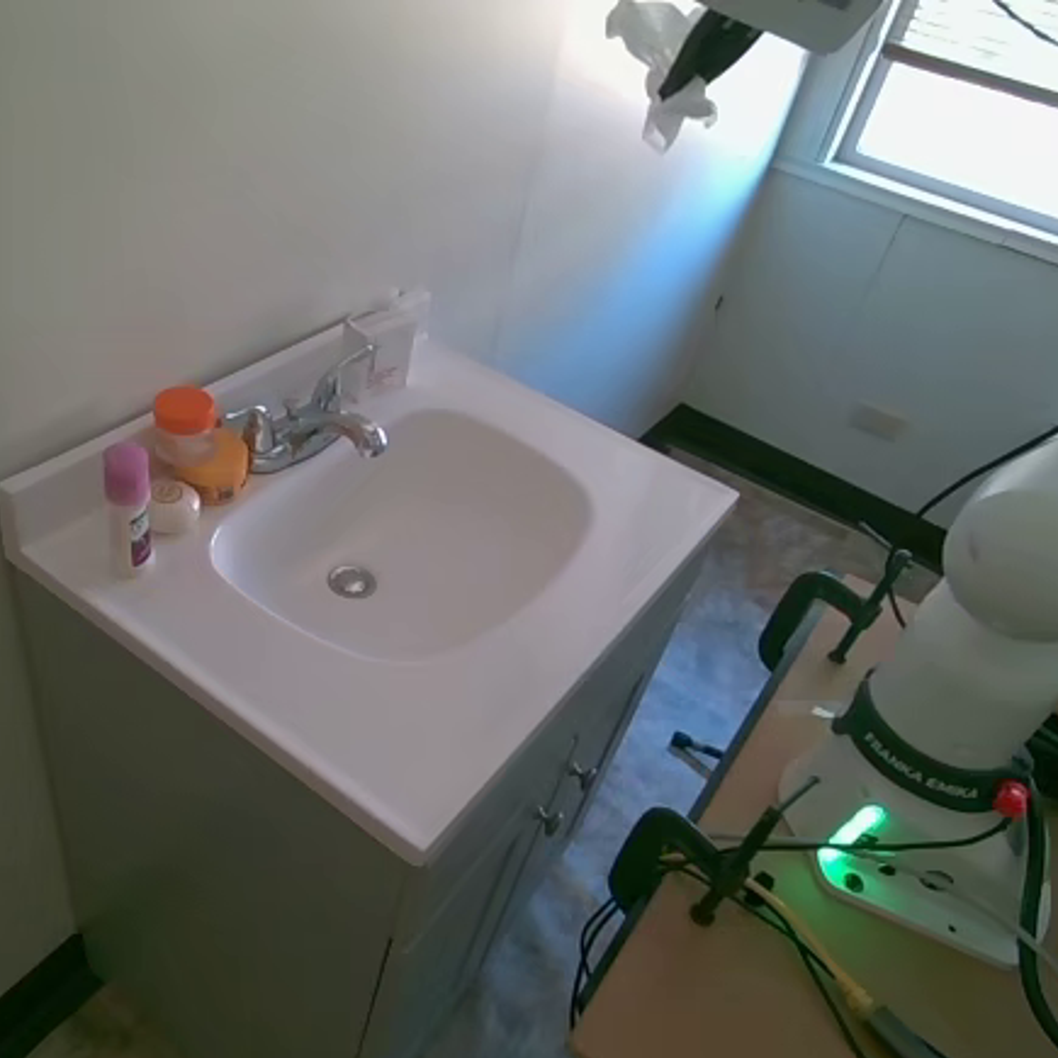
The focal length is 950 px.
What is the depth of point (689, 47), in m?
0.859
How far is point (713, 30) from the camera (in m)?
0.828
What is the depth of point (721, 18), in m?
0.817
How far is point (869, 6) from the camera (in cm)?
80.3
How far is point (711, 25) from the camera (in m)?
0.824
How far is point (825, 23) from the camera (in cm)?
82.2
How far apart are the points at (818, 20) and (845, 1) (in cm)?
2.3
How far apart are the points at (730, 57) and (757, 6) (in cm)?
5.5
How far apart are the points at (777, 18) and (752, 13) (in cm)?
2.4
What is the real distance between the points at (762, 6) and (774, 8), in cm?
1.2
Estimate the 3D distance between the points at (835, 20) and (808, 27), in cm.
2.2
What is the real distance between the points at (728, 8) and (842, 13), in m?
0.103
